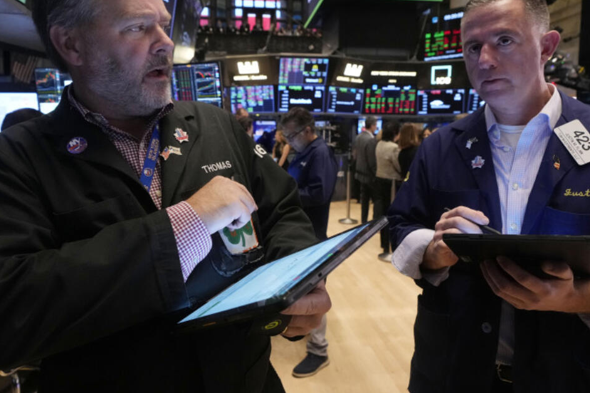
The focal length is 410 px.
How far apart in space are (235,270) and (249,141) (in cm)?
39

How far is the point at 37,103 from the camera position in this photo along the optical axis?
3.24 metres

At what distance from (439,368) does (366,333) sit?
2.38m

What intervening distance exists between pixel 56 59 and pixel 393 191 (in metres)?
5.03

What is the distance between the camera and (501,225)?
116 centimetres

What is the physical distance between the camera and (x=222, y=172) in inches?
40.2

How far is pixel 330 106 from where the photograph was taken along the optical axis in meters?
8.13

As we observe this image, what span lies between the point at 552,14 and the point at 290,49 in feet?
25.3

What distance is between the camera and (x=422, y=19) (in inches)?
425

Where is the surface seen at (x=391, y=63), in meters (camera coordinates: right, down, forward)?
(2.01, -2.77, 8.39)

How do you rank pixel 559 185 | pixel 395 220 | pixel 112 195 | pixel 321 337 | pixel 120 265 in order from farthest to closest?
pixel 321 337
pixel 395 220
pixel 559 185
pixel 112 195
pixel 120 265

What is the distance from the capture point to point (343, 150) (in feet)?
28.5

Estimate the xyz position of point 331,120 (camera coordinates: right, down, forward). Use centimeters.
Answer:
(78, -163, 871)

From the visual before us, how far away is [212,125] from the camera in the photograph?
1.12m

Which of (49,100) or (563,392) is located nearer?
(563,392)

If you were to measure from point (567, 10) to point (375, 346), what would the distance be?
38.9 ft

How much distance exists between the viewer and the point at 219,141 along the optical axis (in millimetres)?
1085

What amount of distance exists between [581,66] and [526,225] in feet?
34.0

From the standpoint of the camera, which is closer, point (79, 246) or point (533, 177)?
point (79, 246)

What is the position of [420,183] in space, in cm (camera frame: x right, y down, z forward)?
(42, -4, 137)

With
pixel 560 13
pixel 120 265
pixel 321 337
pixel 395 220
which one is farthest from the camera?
pixel 560 13

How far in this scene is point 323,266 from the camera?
655 millimetres
